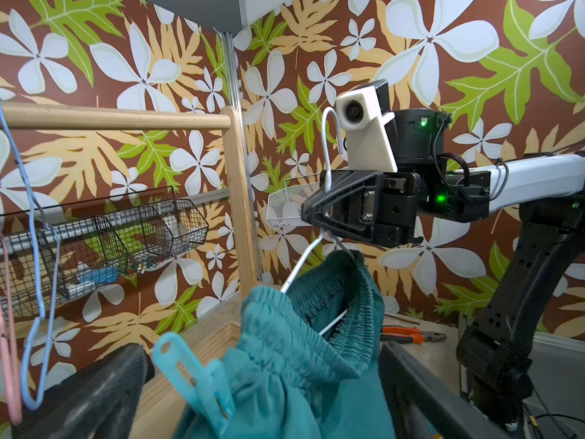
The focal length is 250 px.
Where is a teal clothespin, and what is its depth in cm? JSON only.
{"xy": [208, 397], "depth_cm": 11.7}
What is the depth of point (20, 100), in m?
0.501
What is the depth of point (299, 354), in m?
0.159
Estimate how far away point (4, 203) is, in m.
0.490
